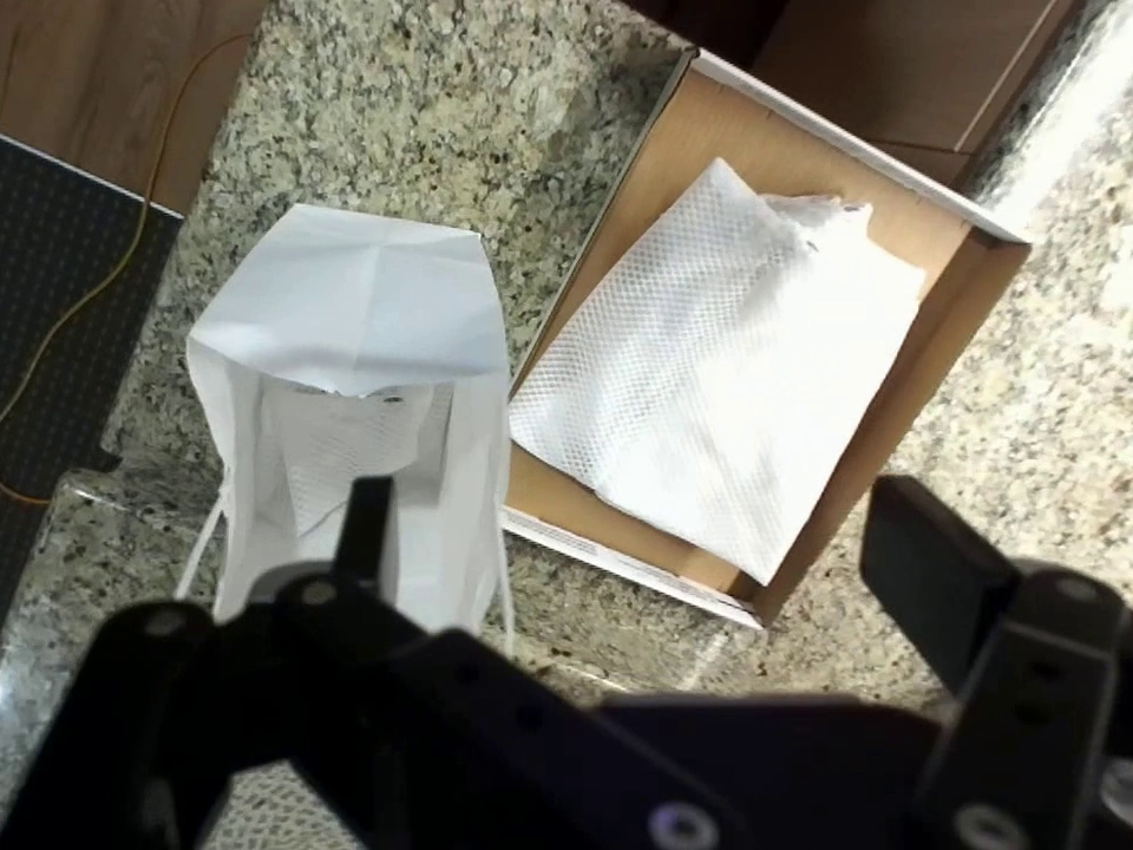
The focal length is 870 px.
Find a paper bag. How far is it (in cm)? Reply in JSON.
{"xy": [357, 302], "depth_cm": 42.0}
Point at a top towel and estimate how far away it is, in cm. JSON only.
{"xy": [716, 367], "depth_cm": 69.0}
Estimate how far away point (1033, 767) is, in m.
0.078
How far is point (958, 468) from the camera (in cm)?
80.9
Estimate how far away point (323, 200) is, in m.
0.667
